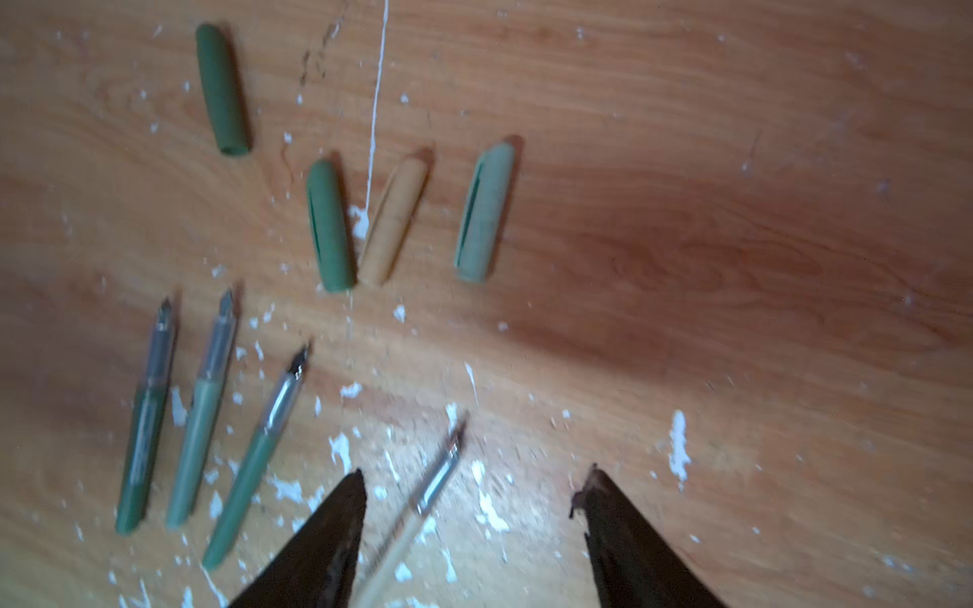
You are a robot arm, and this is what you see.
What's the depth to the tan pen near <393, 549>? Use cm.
Around 17.2 cm.
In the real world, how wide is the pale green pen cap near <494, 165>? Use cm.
Around 1.8 cm.
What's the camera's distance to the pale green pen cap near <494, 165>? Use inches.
Around 6.0 in.
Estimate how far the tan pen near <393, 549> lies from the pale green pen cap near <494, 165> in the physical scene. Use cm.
Around 18.2 cm.
